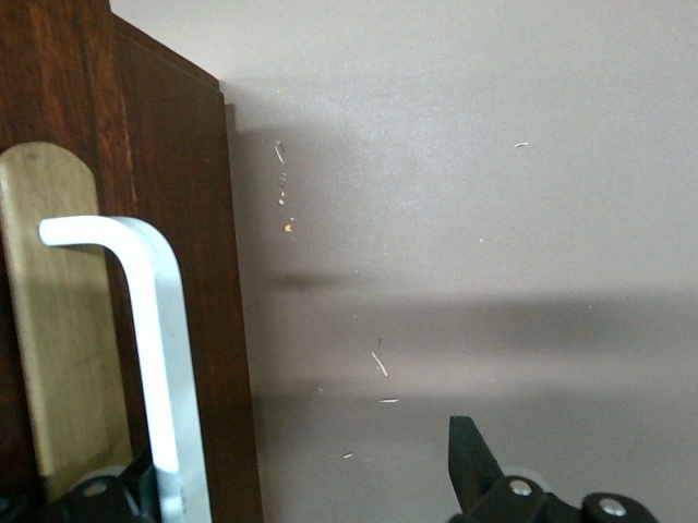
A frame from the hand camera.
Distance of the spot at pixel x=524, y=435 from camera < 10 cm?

no

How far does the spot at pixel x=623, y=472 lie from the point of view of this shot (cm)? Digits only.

23.6

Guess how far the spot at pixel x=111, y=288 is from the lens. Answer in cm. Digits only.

13.9

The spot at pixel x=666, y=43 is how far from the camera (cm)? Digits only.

20.7

